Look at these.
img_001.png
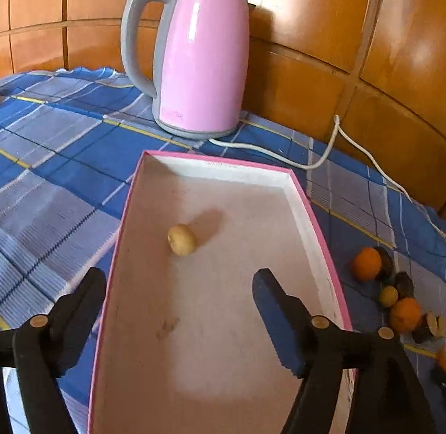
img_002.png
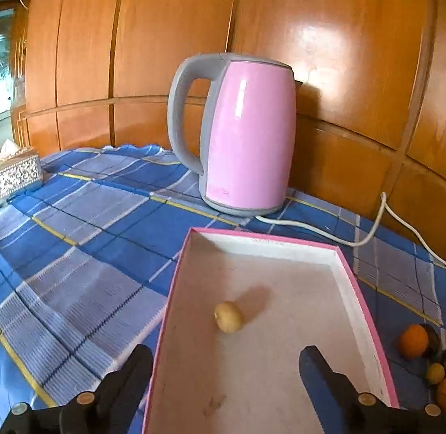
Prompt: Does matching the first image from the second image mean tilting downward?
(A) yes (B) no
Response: A

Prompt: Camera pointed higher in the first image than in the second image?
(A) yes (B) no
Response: B

